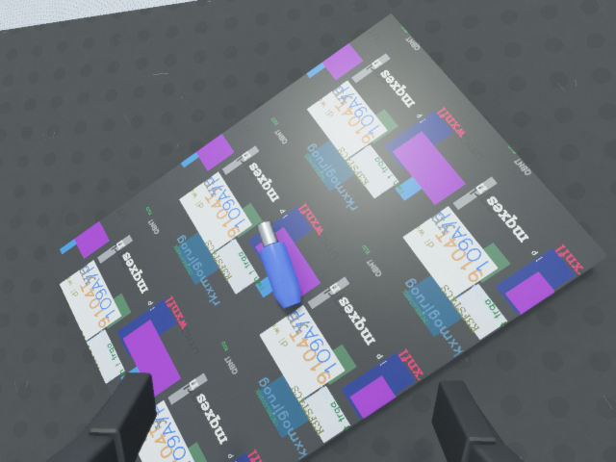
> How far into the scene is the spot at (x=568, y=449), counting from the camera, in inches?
About 6.7 inches.
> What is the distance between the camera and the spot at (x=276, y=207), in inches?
The spot at (x=276, y=207) sits about 7.8 inches away.
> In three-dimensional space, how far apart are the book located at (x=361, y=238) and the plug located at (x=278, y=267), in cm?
Roughly 4.6 centimetres in a straight line.
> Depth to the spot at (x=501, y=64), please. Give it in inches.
The depth is 8.1 inches.
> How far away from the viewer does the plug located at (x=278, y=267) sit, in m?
Close to 0.177 metres.
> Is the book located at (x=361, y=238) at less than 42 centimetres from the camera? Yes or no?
yes
